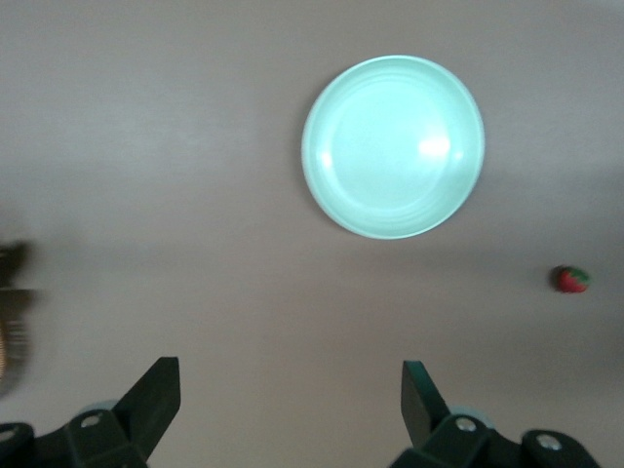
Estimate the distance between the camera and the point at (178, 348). 492 mm
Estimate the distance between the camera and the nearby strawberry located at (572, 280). 452 mm
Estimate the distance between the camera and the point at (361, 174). 443 mm
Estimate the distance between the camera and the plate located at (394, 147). 438 mm
